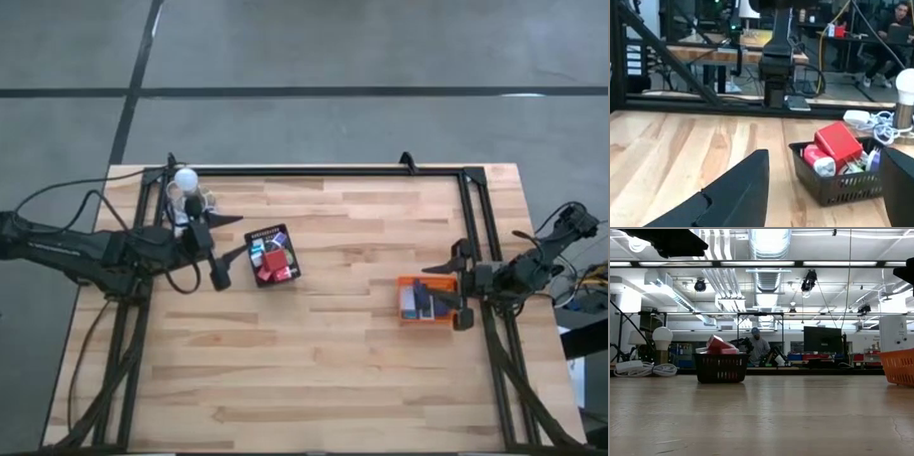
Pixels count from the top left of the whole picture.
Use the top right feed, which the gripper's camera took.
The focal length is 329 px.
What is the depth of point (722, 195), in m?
0.073
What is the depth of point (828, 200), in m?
0.437
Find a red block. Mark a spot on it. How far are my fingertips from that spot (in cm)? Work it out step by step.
Where the fingertips would meet: pixel (833, 169), depth ≈ 10.9 cm
Red block: pixel (838, 143), depth ≈ 45.3 cm
Forward = object depth - fingertip depth = 45.3 - 10.9 = 34.4 cm
Right of the fingertips ≈ 4.0 cm
Down from the fingertips ≈ 2.3 cm
Total distance = √(forward² + right² + down²) = √(34.4² + 4.0² + 2.3²) = 34.7 cm
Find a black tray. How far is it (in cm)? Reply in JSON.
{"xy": [838, 173], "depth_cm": 44.9}
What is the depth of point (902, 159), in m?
0.094
